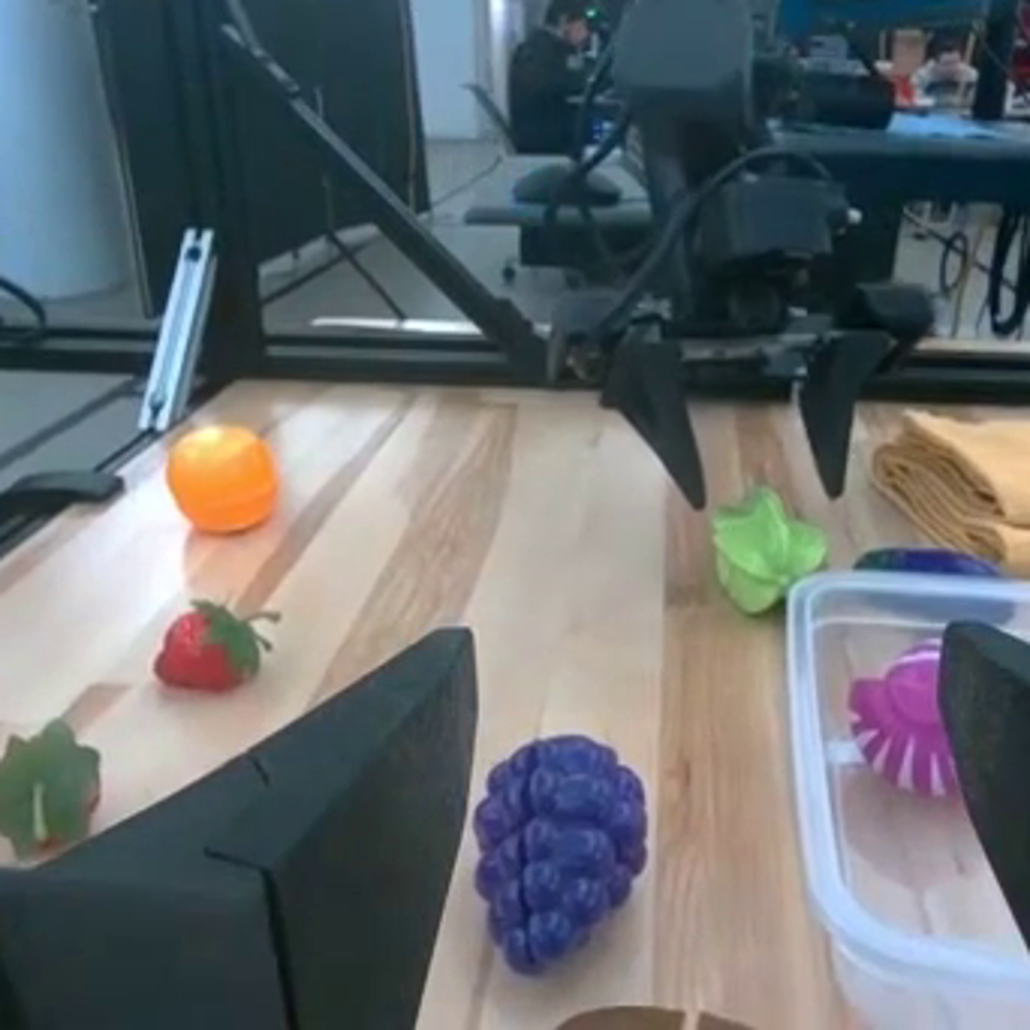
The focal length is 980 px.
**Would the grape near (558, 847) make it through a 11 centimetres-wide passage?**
yep

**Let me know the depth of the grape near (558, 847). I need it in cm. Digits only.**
25.7

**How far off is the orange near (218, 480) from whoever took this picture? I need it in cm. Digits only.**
48.5

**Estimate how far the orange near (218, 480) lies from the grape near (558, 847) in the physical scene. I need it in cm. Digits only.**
30.8

